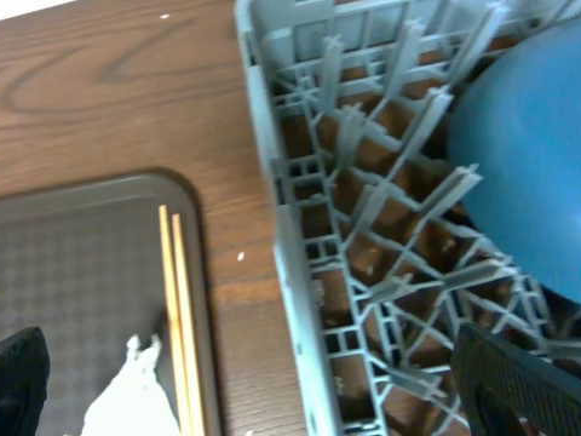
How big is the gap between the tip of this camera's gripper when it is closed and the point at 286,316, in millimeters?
209

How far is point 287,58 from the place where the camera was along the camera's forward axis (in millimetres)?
331

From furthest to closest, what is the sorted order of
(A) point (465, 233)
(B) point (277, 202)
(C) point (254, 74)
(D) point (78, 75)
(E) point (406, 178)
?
(D) point (78, 75)
(E) point (406, 178)
(A) point (465, 233)
(C) point (254, 74)
(B) point (277, 202)

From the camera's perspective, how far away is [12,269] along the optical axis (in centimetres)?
31.0

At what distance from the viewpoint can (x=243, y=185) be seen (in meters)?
0.330

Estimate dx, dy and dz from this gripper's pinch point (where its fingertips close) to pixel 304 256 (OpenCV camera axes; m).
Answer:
(0.017, -0.013, 0.126)

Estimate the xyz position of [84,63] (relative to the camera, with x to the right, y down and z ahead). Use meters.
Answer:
(-0.205, -0.153, 0.369)

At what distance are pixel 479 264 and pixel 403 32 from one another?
0.163 metres

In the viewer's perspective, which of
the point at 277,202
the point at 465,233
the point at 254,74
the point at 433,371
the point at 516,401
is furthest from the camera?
the point at 465,233

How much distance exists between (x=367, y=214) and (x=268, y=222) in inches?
3.46

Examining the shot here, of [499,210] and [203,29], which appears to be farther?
[203,29]

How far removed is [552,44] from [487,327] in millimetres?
184

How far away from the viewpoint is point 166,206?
0.320 m

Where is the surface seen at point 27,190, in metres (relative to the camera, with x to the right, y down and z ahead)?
(-0.238, -0.025, 0.332)

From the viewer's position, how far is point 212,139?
343 millimetres

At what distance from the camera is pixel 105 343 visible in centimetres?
29.3

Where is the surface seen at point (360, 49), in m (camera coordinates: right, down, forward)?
(0.059, -0.147, 0.346)

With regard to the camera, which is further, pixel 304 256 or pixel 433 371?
pixel 433 371

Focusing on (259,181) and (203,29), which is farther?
(203,29)

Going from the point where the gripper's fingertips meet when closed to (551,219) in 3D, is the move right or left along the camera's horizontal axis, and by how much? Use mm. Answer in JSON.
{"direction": "right", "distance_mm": 146}

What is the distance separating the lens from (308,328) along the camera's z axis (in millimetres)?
197

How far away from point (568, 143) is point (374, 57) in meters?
0.174

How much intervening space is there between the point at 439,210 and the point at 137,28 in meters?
0.331

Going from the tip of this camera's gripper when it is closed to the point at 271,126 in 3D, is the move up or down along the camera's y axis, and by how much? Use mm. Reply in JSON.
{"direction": "up", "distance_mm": 89}

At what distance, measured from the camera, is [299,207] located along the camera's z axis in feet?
1.027

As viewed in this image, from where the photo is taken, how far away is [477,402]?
8.0 centimetres

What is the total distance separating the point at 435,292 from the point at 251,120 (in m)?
0.204
